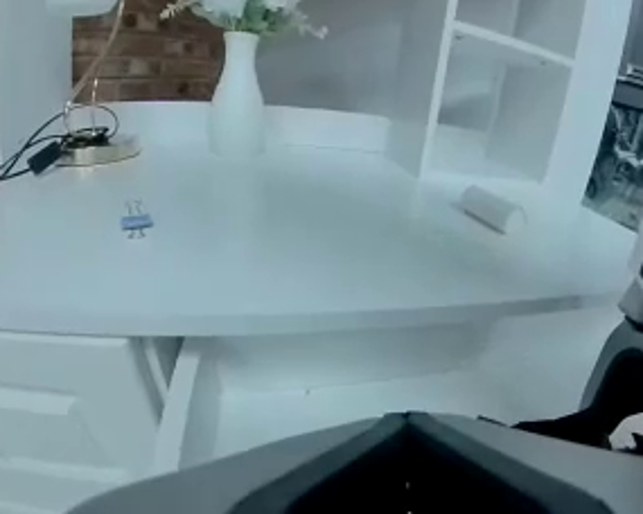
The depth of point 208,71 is 993 mm.
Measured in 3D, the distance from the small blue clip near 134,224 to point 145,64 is 782 mm.
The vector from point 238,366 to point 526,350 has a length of 299 mm.
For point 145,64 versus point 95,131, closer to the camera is point 95,131.
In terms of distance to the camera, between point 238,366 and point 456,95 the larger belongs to point 456,95.
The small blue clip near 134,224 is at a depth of 299 mm.
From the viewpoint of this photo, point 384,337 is 289 mm away.
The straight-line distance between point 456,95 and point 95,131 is 777 mm.
